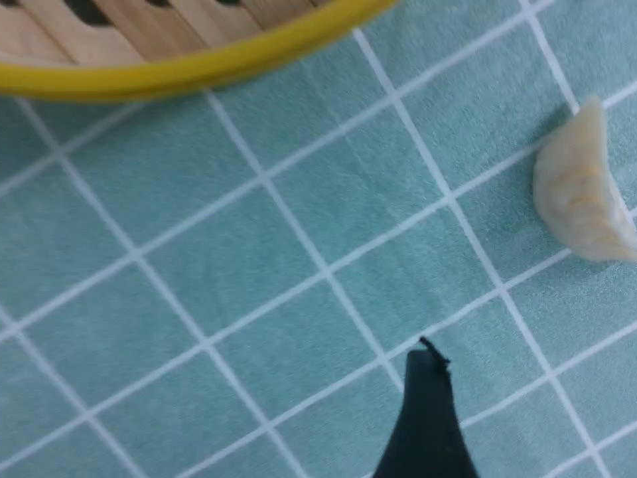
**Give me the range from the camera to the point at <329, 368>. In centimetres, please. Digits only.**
21.4

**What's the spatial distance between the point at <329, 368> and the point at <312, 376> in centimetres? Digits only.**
0.7

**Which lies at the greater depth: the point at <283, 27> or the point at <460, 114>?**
point at <460, 114>

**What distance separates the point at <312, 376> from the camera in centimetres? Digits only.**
21.5

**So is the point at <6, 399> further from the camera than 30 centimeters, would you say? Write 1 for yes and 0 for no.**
0

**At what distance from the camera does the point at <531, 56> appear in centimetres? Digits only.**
19.0

